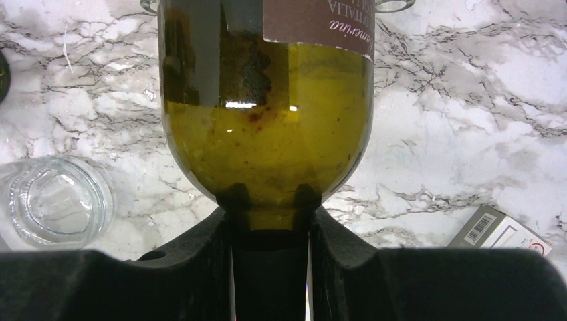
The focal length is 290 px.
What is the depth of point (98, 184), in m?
0.26
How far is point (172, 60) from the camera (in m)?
0.09
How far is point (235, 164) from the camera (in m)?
0.09
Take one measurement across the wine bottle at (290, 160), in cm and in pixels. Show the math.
Physical span ≈ 6.5 cm
Edge pixels: (176, 160), (359, 160)
Span in the image = 359 - 176 = 183 px
